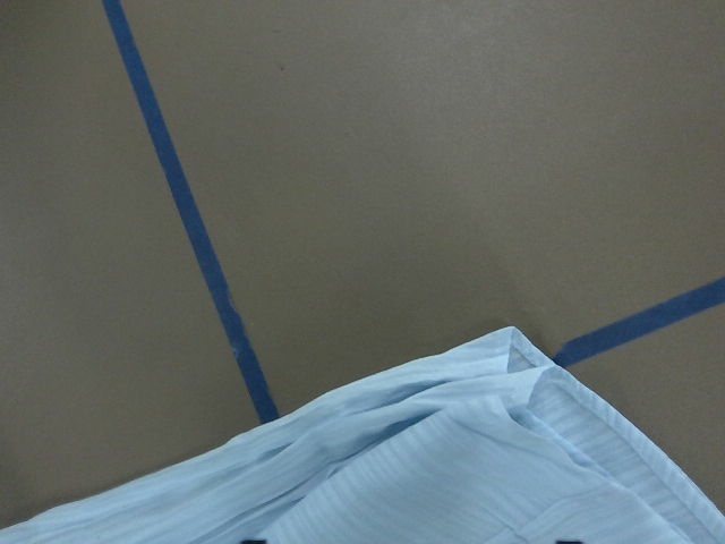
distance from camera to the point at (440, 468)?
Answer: 222 mm
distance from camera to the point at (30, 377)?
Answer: 268 mm
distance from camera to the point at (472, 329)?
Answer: 236 mm
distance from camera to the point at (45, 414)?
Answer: 264 mm
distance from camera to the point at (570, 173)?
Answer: 238 mm
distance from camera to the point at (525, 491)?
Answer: 218 mm
